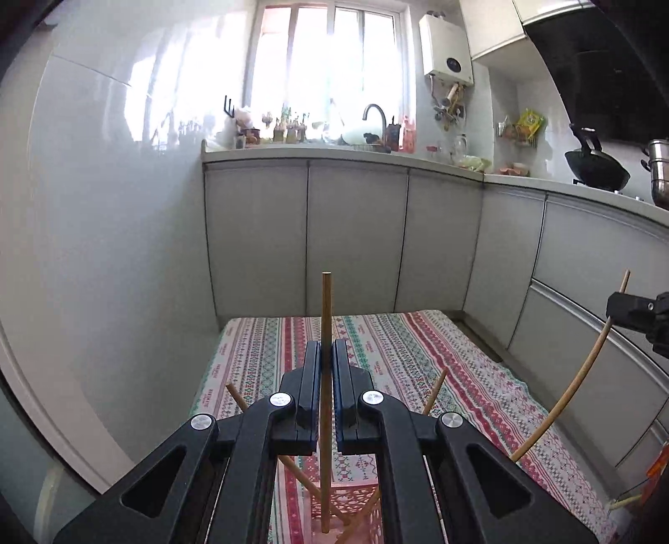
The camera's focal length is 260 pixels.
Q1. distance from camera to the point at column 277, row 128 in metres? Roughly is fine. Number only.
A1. 1.3

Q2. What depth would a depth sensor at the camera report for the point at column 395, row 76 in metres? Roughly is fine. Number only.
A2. 1.3

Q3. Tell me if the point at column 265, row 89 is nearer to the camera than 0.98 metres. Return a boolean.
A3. False

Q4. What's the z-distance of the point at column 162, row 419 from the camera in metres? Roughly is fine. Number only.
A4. 0.5

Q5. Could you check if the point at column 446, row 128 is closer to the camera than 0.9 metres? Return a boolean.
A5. False

